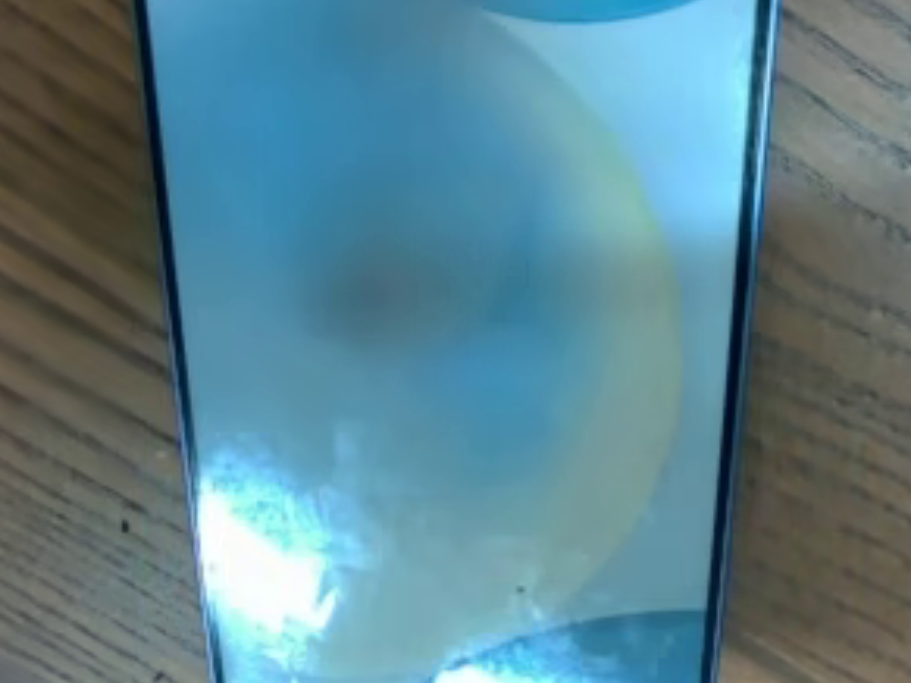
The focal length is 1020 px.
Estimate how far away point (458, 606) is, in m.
0.145
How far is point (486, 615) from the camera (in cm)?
14.5
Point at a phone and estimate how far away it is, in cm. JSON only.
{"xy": [458, 14], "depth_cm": 11.7}
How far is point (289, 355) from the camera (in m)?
0.133
